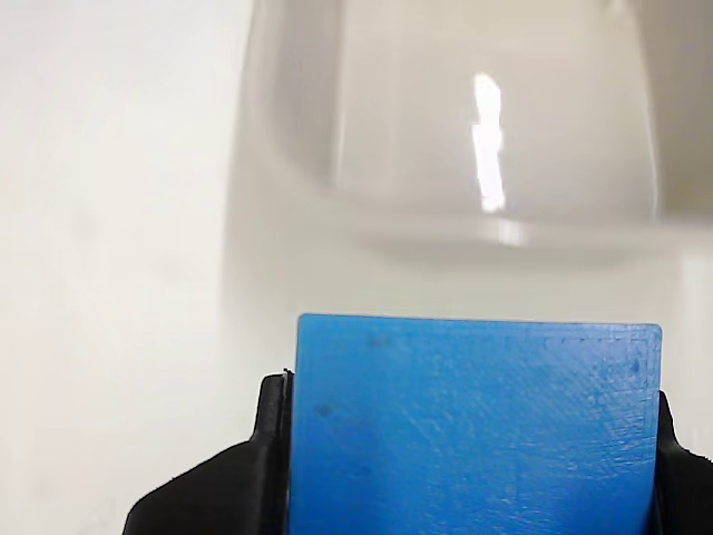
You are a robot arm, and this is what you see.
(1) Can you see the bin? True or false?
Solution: true
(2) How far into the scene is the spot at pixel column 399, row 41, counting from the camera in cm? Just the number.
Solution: 35.1
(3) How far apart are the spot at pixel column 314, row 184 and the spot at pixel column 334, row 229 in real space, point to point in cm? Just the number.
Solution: 2.2
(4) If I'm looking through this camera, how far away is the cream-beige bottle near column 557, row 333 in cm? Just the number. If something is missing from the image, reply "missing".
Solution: missing
